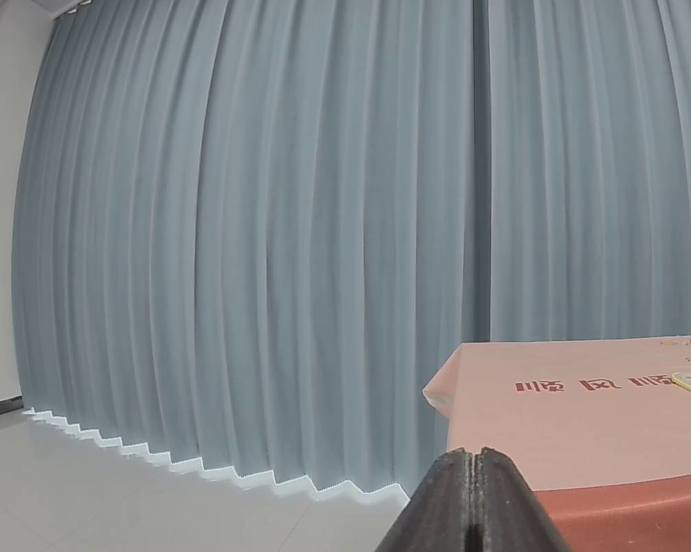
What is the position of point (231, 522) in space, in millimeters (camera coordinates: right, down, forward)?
(-505, 945, 1271)

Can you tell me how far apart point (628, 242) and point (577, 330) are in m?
0.39

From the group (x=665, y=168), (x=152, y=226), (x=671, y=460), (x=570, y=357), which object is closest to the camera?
(x=671, y=460)

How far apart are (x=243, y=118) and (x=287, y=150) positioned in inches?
11.22

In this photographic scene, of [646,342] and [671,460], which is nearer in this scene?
[671,460]

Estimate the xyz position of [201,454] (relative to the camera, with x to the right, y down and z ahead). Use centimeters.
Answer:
(-72.4, 82.8, 162.9)

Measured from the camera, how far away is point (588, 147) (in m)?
1.06

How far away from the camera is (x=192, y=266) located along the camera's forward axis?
5.257 feet

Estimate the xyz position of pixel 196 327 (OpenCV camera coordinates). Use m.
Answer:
(-0.670, 0.225, 1.607)

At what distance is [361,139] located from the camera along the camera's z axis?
1.34 meters

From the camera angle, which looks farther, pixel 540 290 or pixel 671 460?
pixel 540 290

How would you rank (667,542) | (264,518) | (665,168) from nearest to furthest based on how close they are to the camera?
(667,542)
(665,168)
(264,518)

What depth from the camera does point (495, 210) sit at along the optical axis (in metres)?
1.14

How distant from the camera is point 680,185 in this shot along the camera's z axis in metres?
0.92

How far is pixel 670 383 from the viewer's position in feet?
1.08

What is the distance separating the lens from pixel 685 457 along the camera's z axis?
0.18 m

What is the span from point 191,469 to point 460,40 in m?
2.29

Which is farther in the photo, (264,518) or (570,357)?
(264,518)

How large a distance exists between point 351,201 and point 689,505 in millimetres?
1321

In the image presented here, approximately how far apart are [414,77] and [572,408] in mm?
1317

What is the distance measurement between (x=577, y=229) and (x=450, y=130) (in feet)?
1.98

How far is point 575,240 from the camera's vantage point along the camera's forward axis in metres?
1.09

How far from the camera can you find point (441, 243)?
1234 mm
